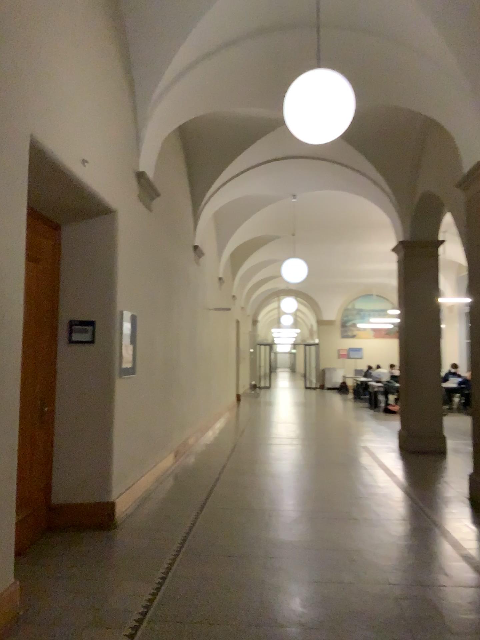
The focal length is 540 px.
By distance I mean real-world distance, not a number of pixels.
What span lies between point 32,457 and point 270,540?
1.91m

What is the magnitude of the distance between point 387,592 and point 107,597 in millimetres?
1645

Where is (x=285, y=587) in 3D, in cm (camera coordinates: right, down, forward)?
(28, 166, 325)

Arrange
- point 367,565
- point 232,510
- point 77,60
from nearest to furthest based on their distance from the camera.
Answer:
point 367,565 < point 77,60 < point 232,510

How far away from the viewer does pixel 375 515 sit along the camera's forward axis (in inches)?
181

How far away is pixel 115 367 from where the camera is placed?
15.2 feet

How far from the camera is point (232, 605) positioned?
9.93ft

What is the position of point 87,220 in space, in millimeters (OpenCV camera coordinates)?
(-1309, -804, 4637)

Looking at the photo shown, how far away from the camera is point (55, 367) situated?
451 centimetres

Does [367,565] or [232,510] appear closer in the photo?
[367,565]

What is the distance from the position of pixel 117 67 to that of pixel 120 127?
56 centimetres

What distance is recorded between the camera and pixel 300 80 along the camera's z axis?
3590 mm

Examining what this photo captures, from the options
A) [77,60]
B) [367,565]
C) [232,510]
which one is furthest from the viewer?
[232,510]

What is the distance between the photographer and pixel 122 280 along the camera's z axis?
4.87m

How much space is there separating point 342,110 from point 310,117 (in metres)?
0.26

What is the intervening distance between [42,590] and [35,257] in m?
2.35

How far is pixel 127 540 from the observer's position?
13.3ft

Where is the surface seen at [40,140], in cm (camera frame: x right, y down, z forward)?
(-119, -103, 320)

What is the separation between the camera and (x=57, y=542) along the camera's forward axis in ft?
13.2

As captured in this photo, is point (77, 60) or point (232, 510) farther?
point (232, 510)

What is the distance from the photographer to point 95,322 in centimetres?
460

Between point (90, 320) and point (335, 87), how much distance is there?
2.67 m
